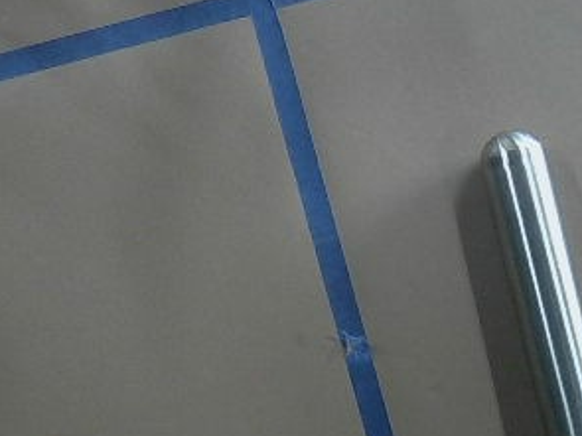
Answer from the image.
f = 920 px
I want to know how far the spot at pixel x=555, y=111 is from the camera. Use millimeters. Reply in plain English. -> The camera sees the spot at pixel x=555, y=111 at a depth of 336 millimeters.
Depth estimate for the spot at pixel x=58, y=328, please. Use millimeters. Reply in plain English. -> The z-distance from the camera to the spot at pixel x=58, y=328 is 350 millimeters.
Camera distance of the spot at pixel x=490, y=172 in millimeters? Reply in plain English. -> The depth at the spot at pixel x=490, y=172 is 328 millimeters.
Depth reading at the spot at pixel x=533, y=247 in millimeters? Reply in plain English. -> Seen from the camera, the spot at pixel x=533, y=247 lies at a depth of 321 millimeters.
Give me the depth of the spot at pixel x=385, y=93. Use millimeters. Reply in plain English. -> In camera coordinates, the spot at pixel x=385, y=93 has a depth of 342 millimeters.
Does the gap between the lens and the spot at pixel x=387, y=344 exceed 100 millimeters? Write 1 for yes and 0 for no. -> 1
